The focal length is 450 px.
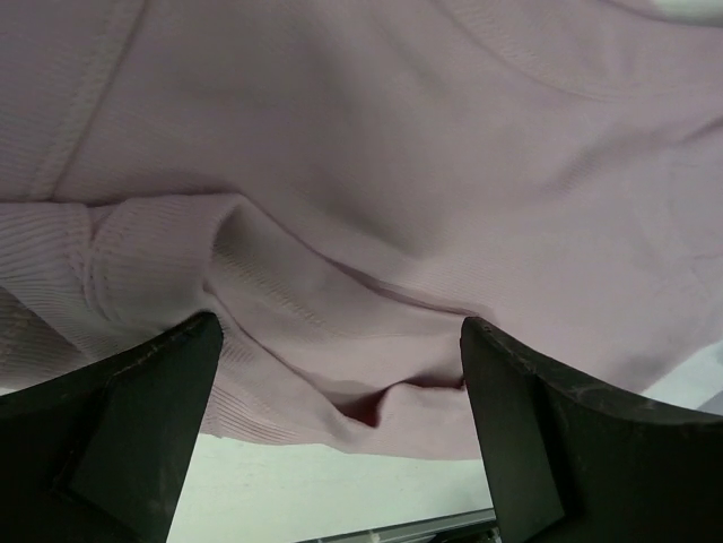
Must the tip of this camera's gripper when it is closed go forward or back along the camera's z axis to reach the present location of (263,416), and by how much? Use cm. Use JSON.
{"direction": "forward", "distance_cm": 3.3}

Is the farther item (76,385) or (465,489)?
(465,489)

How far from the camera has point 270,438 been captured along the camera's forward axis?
19.1 cm

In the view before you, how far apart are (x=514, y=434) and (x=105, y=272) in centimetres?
10.5

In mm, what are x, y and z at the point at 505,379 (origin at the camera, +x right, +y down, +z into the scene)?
(36, 24, 104)

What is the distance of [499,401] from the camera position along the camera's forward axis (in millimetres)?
109

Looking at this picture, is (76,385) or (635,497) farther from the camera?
(76,385)

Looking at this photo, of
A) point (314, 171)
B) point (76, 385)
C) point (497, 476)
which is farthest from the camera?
point (314, 171)

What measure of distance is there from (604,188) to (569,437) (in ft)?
0.503

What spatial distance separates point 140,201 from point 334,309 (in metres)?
0.076

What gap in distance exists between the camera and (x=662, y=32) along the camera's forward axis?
0.470 ft

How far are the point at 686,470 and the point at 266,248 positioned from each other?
0.113 metres

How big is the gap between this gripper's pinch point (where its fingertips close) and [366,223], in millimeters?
36

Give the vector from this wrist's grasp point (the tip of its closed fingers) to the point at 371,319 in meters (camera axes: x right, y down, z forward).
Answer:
(0.013, 0.001, 0.027)

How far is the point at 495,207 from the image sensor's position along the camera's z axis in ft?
0.562

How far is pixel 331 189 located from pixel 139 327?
0.069 meters

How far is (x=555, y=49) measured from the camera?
136 millimetres

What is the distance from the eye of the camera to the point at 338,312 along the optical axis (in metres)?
0.165

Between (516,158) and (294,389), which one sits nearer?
(516,158)

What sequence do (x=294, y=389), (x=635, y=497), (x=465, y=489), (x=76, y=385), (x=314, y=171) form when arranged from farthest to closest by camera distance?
(x=465, y=489), (x=294, y=389), (x=314, y=171), (x=76, y=385), (x=635, y=497)

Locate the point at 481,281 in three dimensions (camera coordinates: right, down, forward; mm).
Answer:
(57, 2, 197)

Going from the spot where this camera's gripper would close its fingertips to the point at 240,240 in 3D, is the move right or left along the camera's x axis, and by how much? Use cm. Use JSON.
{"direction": "left", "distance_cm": 2.8}

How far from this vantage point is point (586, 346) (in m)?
0.293

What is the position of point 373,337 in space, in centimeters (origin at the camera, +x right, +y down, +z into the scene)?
(0.9, 2.6, 18.8)

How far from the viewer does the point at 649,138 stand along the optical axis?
0.596 feet

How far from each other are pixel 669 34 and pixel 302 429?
20.3 cm

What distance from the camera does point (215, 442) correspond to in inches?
7.98
